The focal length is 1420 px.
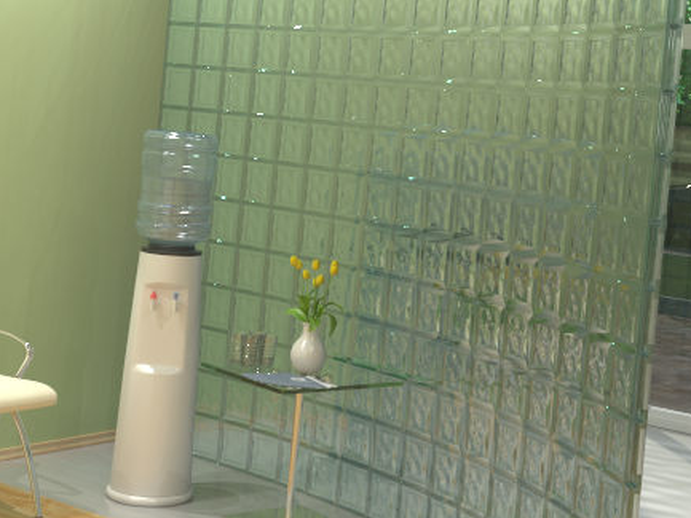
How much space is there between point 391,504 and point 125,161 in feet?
6.95

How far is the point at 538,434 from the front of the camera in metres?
4.93

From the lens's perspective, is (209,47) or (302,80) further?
(209,47)

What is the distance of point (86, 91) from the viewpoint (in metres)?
6.53

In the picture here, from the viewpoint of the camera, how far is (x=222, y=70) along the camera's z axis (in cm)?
659

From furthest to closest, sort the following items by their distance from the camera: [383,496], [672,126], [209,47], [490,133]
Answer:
[209,47]
[383,496]
[490,133]
[672,126]

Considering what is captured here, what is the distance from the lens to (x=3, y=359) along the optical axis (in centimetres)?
639

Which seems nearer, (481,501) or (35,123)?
(481,501)

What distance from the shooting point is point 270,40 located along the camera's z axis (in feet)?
21.0

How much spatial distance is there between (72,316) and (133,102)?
1.02 meters

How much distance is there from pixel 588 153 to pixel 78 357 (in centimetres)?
299

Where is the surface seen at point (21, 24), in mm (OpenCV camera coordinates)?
(-1386, -1012, 6197)

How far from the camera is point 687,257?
8.02 m

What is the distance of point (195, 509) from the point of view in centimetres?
591

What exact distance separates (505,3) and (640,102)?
1.06m

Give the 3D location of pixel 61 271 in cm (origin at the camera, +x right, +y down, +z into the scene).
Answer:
(-127, 5, 657)

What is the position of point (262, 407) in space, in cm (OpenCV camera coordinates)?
(-36, 65, 644)

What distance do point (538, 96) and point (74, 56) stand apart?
94.4 inches

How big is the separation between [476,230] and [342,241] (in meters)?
0.86

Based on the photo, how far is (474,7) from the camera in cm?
539

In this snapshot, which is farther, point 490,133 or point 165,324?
point 165,324

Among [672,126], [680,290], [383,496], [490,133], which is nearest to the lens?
[672,126]

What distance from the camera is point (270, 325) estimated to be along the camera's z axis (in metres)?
6.40
